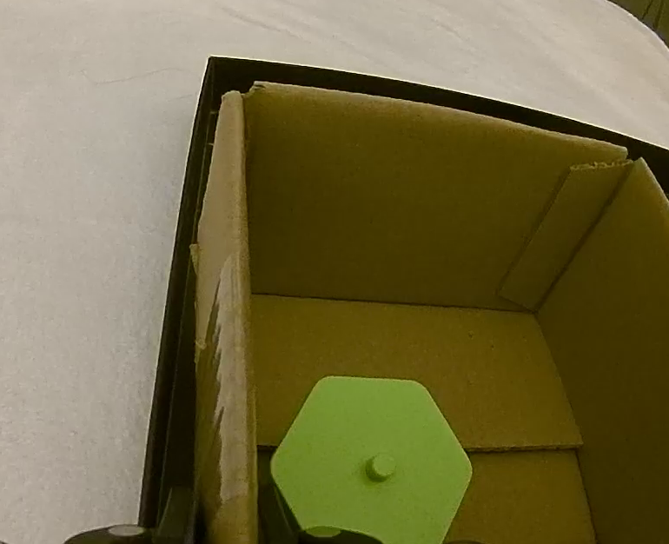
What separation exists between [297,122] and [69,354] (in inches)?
4.73

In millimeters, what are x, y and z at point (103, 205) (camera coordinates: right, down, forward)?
(-103, -32, 279)

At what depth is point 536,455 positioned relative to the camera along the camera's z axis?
0.24 meters

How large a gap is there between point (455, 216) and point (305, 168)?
59 millimetres

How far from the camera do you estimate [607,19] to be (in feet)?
1.87

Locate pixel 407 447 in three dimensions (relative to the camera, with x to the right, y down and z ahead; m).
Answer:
(0.021, 0.047, 0.171)

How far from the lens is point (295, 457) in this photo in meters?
0.16

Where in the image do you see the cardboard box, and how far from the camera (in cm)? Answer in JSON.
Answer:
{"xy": [659, 375], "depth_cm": 20.4}

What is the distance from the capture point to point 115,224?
0.27m

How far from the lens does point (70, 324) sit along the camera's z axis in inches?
9.28

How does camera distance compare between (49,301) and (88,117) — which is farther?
(88,117)

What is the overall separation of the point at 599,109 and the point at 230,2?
0.28 meters

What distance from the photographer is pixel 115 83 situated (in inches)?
13.46

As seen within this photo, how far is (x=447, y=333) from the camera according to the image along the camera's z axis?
0.845 ft

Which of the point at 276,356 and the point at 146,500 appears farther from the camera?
the point at 276,356

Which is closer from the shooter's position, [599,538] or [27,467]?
[27,467]

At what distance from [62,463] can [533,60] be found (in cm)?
43.2

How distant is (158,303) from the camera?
25.1 cm
